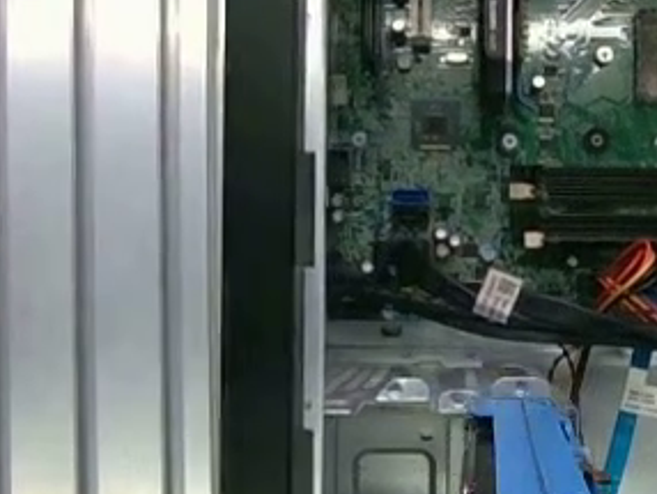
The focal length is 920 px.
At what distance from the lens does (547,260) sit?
0.390 metres

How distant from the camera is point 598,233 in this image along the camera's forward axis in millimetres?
379

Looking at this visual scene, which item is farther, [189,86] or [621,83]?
[189,86]

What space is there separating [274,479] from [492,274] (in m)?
0.115

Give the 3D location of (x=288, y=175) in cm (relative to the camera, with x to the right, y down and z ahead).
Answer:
(-1.0, -1.9, 25.1)

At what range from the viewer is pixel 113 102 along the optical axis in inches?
17.41

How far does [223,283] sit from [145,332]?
19.5 centimetres

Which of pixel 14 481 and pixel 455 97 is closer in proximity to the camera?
pixel 455 97

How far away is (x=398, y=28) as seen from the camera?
40.0 cm

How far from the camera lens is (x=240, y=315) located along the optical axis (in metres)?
0.251

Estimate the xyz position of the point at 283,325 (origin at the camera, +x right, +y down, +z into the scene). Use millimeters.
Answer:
(-11, 21, 250)

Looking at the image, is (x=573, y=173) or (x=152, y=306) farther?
(x=152, y=306)

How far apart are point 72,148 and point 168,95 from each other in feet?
0.164

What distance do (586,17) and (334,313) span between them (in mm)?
173

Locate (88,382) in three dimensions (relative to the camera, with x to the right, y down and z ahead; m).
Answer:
(-0.108, 0.063, 0.441)

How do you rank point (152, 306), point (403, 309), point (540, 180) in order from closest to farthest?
point (403, 309)
point (540, 180)
point (152, 306)

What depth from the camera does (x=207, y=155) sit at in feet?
1.439

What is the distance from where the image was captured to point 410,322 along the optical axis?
0.409 metres

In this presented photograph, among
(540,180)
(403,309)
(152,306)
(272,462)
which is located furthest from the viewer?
(152,306)

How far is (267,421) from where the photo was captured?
0.818 feet

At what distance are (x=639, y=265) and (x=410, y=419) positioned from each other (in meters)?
0.136

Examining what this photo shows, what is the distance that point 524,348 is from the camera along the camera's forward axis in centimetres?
39.4

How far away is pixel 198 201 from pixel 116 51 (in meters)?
0.079
